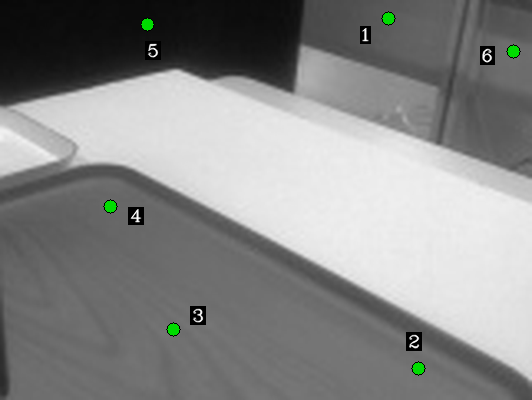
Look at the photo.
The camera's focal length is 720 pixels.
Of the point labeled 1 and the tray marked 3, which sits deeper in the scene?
The farther one is the point labeled 1.
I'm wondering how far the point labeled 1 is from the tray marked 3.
I get 183 centimetres.
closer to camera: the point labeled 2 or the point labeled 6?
It looks like the point labeled 2 is nearer.
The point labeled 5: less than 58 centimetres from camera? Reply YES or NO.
NO
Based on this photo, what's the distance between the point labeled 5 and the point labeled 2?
approx 112 centimetres
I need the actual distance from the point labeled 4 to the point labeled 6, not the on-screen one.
152 centimetres or so.
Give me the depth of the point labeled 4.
The camera is 52 centimetres from the point labeled 4.
